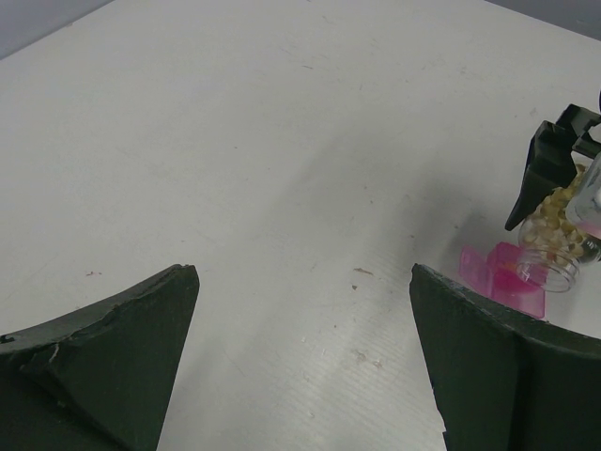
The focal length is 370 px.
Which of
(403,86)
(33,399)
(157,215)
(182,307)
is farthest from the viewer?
(403,86)

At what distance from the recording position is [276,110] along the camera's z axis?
39.2cm

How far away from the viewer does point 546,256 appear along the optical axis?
250 millimetres

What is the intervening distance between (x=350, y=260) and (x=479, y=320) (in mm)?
215

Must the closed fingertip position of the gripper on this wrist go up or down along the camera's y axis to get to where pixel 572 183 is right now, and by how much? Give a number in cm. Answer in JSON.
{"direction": "up", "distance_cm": 4.8}

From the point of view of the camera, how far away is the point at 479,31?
48.4 cm

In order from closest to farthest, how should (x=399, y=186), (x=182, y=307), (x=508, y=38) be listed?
(x=182, y=307) → (x=399, y=186) → (x=508, y=38)

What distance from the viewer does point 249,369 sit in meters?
0.258

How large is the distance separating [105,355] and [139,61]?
43.3 centimetres

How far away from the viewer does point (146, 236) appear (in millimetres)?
309

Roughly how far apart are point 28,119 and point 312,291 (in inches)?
13.37

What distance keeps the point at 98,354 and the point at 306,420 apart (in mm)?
196

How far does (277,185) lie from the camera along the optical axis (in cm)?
34.1

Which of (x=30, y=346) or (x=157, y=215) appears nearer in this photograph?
(x=30, y=346)

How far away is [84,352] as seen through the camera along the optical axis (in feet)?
0.249

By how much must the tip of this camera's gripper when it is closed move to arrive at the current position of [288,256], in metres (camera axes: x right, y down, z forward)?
(-0.010, 0.005, 0.154)

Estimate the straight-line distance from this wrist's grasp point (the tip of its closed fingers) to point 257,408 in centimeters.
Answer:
14.3

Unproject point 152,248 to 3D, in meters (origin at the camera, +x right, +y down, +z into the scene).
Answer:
(-0.122, 0.016, 0.303)

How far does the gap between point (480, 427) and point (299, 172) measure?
0.931 feet

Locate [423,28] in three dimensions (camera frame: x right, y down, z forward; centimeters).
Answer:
(16.3, -26.5, 48.2)

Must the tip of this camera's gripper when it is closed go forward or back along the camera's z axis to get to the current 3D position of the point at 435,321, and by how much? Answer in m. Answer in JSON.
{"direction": "back", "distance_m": 0.030}

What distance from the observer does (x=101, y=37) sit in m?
0.447

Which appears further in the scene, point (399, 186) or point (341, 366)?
point (399, 186)

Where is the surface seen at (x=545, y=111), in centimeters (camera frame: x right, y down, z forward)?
(27.4, -13.2, 40.8)

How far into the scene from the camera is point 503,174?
14.12 inches

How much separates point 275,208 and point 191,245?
0.260 feet
